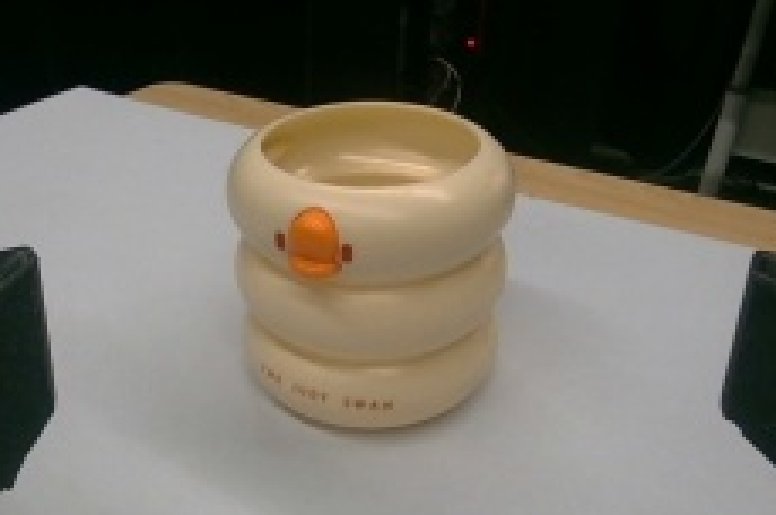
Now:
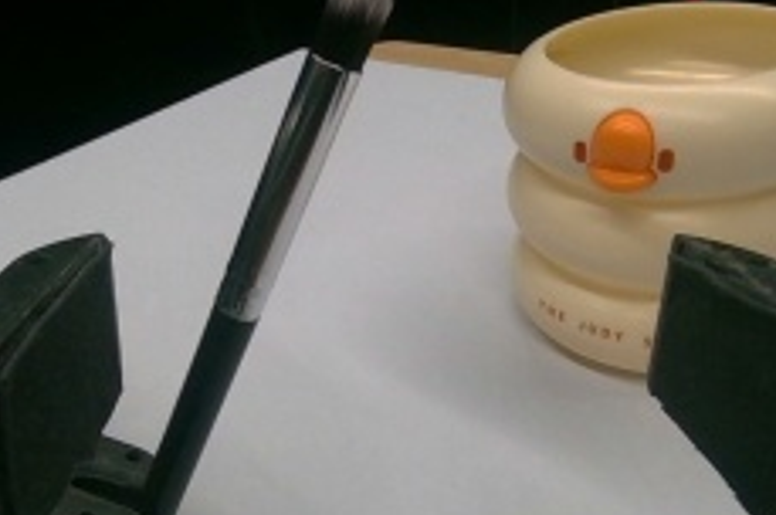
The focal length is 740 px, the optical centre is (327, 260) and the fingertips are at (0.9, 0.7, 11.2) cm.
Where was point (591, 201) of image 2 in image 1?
[297, 282]
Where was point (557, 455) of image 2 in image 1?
[268, 508]
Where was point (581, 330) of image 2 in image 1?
[293, 391]
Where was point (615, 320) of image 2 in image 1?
[322, 382]
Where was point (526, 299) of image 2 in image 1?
[253, 362]
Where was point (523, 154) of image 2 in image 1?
[244, 237]
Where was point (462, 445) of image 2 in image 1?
[184, 503]
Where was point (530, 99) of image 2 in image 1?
[246, 189]
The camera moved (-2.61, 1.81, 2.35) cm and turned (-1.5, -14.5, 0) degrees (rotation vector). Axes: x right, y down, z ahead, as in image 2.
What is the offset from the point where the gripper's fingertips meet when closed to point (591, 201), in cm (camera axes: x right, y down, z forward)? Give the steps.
In image 1: (297, 282)
Lens distortion: small
With the camera's turn undone = (297, 282) rotated by (1.5, 14.5, 0) degrees = (487, 263)
Disparity in x = 487 - 591 = -104 px
Pixels from centre = 487 - 327 = 160 px
Depth = (focal length × move right - pixels from centre × move ahead) / disparity = (740 × (-2.61) - 160 × 2.35) / (-104) = (-1931.4 - 376) / (-104) = -2307.4 / (-104) = 22.2 cm
Right of the camera = (x - centre x) × depth / focal length = (591 - 327) × 22.2 / 740 = 7.9 cm
Down from the camera = (y - centre y) × depth / focal length = (201 - 260) × 22.2 / 740 = -1.8 cm
Offset = (right, down, depth) - fingertips = (7.9, -1.8, 22.2) - (0.9, 0.7, 11.2) = (7.0, -2.5, 11.0) cm
Is that point where the fingertips would close? no
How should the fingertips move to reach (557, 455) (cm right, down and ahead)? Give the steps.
In image 1: (268, 508)
Lens distortion: small
With the camera's turn undone = (268, 508) rotated by (1.5, 14.5, 0) degrees = (456, 489)
Disparity in x = 456 - 557 = -101 px
Pixels from centre = 456 - 327 = 129 px
Depth = (focal length × move right - pixels from centre × move ahead) / disparity = (740 × (-2.61) - 129 × 2.35) / (-101) = (-1931.4 - 303.15) / (-101) = -2234.55 / (-101) = 22.1 cm
Right of the camera = (x - centre x) × depth / focal length = (557 - 327) × 22.1 / 740 = 6.9 cm
Down from the camera = (y - centre y) × depth / focal length = (455 - 260) × 22.1 / 740 = 5.8 cm
Offset = (right, down, depth) - fingertips = (6.9, 5.8, 22.1) - (0.9, 0.7, 11.2) = (6.0, 5.1, 10.9) cm
Is that point where the fingertips would close? no
